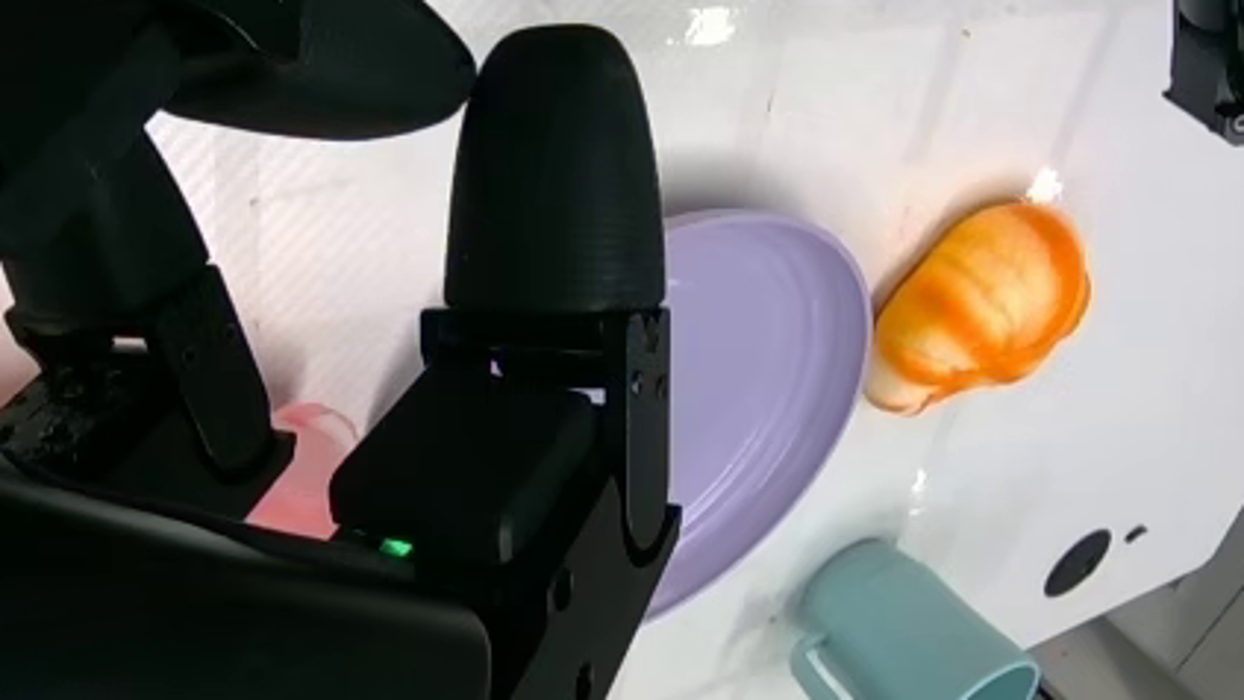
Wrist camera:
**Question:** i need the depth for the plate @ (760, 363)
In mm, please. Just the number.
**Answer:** 457

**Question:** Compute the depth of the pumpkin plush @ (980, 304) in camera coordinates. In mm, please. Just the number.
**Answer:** 456

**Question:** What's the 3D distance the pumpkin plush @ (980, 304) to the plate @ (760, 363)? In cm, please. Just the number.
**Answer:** 9.0

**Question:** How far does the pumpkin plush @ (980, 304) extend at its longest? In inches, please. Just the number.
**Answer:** 4.2

